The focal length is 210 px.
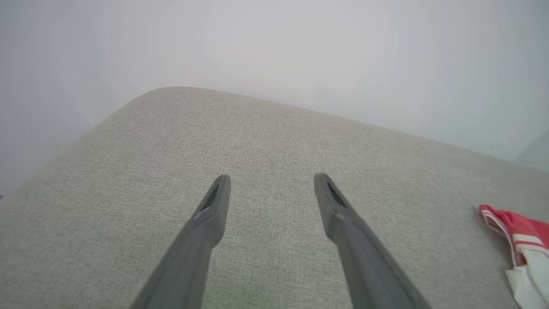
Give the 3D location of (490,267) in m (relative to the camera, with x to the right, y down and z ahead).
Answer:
(0.198, 0.110, 0.175)

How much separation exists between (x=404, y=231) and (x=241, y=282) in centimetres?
15.6

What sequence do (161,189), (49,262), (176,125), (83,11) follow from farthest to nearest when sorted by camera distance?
(83,11) → (176,125) → (161,189) → (49,262)

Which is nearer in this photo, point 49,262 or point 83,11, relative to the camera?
point 49,262

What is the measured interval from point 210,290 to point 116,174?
145 mm

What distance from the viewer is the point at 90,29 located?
42.9cm

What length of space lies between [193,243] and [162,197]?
0.146 m

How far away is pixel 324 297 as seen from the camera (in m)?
0.149

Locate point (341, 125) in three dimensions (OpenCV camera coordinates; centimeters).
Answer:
(11.1, -3.5, 33.2)

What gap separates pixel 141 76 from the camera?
486 millimetres

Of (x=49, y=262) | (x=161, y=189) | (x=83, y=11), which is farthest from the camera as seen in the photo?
(x=83, y=11)

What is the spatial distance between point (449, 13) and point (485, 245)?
42.7 centimetres

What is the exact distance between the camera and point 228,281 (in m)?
0.147

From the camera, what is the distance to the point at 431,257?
0.580 feet

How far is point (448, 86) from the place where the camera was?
1.539ft

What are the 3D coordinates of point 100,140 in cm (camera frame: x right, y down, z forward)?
(-19.8, -0.7, 23.7)

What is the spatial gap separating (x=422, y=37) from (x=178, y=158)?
20.05 inches

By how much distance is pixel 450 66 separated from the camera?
0.444 meters

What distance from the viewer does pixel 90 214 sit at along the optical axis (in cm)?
16.9

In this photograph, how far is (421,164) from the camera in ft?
0.898

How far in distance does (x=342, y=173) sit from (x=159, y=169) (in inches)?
7.89

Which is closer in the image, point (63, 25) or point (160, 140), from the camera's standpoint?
point (160, 140)

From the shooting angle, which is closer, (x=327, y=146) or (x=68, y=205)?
(x=68, y=205)
